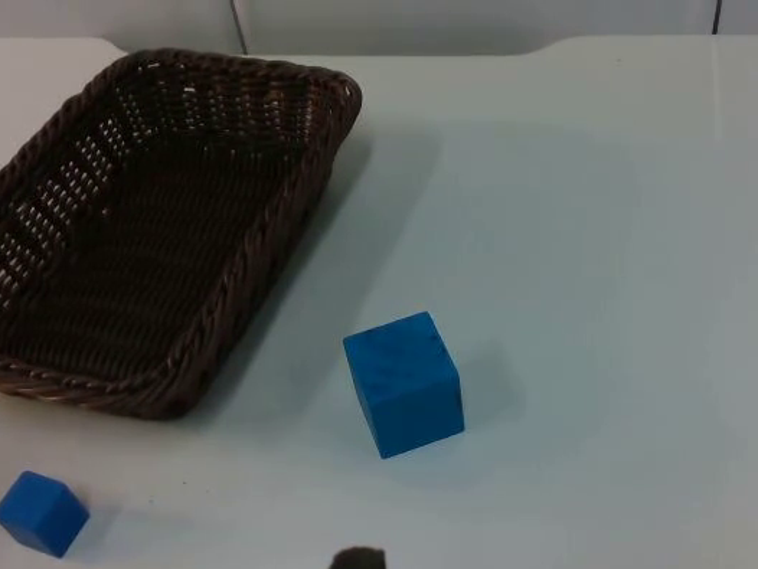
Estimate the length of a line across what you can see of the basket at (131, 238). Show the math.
Actual size ≈ 18.6 cm
Opposite edges: (16, 156), (271, 284)
Size in pixels = sqrt((271 - 16)^2 + (284 - 156)^2) = 285 px
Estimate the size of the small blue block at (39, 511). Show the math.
Actual size ≈ 4.0 cm
Opposite edges: (9, 491), (76, 536)
Size in pixels = sqrt((76 - 9)^2 + (536 - 491)^2) = 81 px
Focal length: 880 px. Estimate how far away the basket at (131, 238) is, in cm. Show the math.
Distance = focal length * actual size / size in pixels = 880 * 18.6 / 285 = 57.4 cm
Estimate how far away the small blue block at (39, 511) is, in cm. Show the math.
Distance = focal length * actual size / size in pixels = 880 * 4.0 / 81 = 43.5 cm
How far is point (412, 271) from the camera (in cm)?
56.7
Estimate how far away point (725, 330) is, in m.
0.51
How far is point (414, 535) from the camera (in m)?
0.44
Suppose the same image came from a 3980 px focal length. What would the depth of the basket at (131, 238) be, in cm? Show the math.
Distance = focal length * actual size / size in pixels = 3980 * 18.6 / 285 = 259.7 cm
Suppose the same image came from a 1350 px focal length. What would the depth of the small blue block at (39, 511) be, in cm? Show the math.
Distance = focal length * actual size / size in pixels = 1350 * 4.0 / 81 = 66.7 cm
